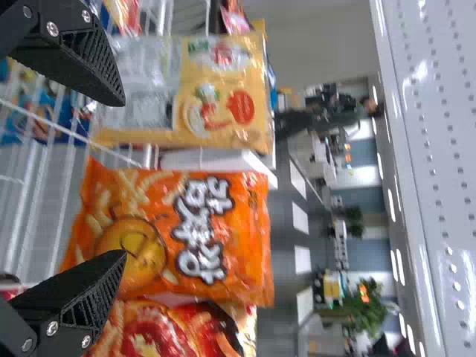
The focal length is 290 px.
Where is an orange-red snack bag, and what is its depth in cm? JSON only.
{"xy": [192, 230], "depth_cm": 31.7}
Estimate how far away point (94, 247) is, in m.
0.307
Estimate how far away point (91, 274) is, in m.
0.132
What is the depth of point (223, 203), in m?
0.340
